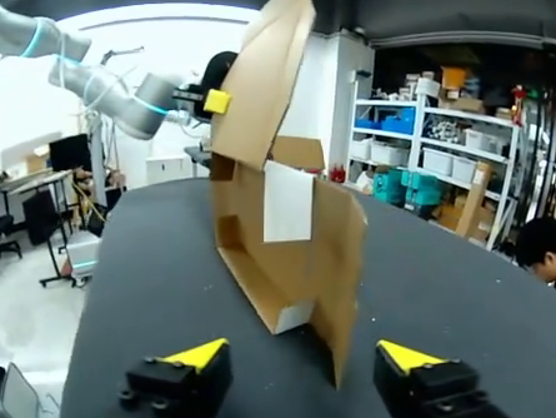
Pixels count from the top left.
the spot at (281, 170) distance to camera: 178 millimetres
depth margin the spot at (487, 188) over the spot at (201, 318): 1704 millimetres
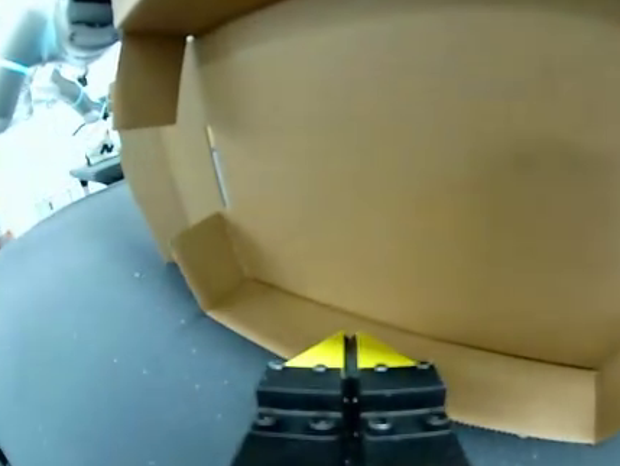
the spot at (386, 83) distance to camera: 79 millimetres
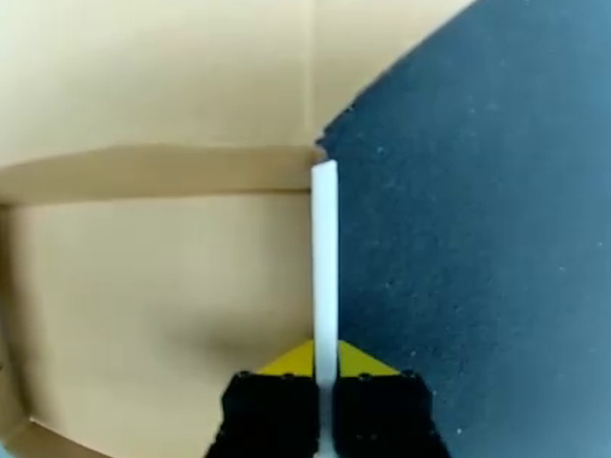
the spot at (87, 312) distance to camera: 112 millimetres
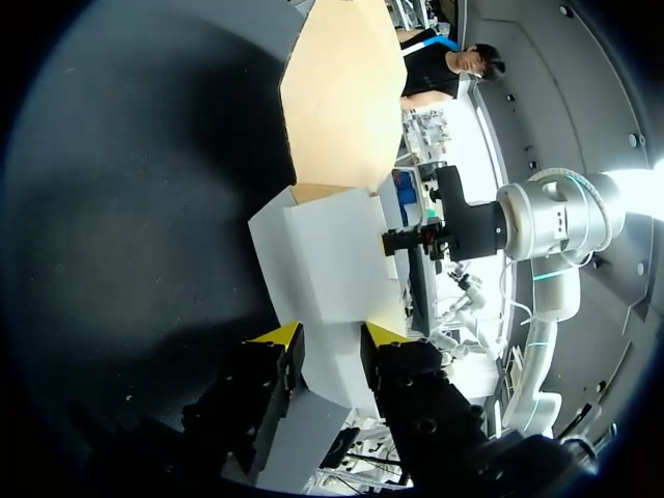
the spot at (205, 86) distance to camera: 99 millimetres
